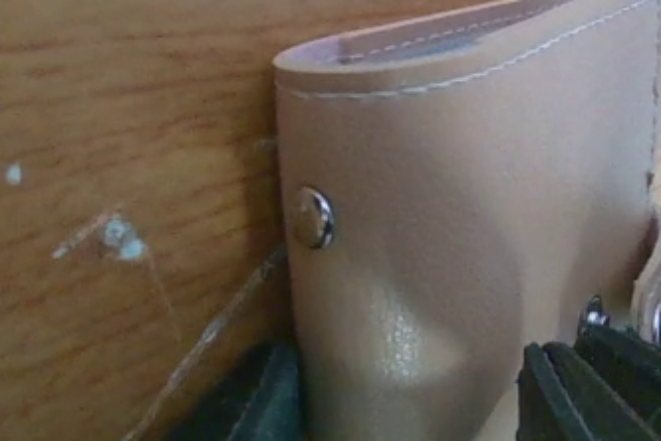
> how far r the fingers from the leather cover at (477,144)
1.3 inches
